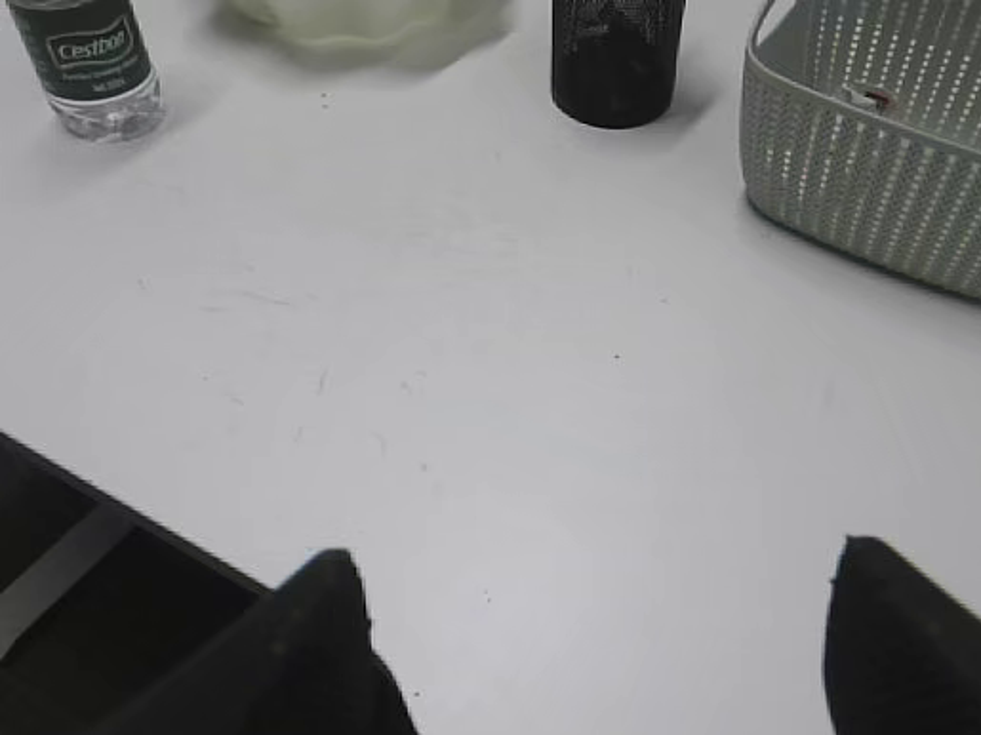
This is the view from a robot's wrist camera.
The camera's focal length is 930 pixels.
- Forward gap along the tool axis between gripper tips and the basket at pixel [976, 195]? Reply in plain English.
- The axial distance from the jaws to the basket at pixel [976, 195] is 33.6 centimeters.
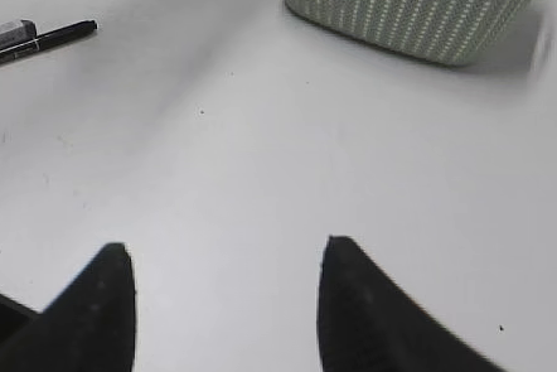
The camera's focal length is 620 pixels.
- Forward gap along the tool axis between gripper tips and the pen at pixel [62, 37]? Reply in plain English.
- The axial distance from the jaws to the pen at pixel [62, 37] is 38.3 centimeters.
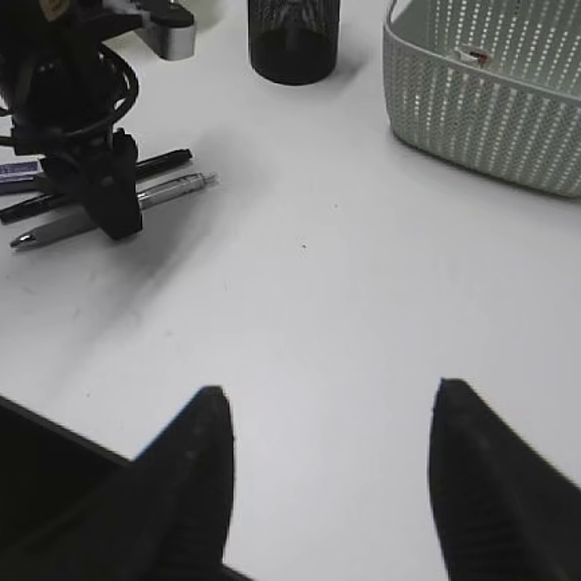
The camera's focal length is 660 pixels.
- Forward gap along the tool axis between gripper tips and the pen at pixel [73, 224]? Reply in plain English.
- The axial distance from the jaws to the pen at pixel [73, 224] is 32.8 centimeters.
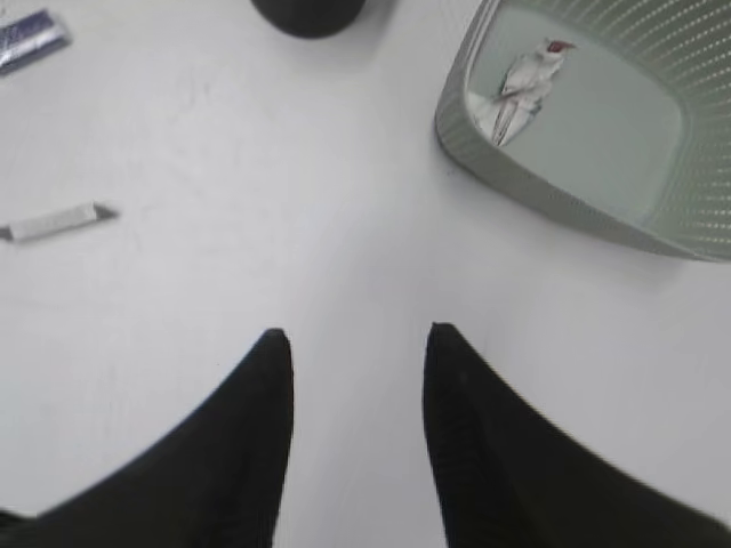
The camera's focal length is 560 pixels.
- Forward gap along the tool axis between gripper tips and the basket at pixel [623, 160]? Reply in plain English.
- The axial distance from the jaws to the basket at pixel [623, 160] is 28.7 centimeters.
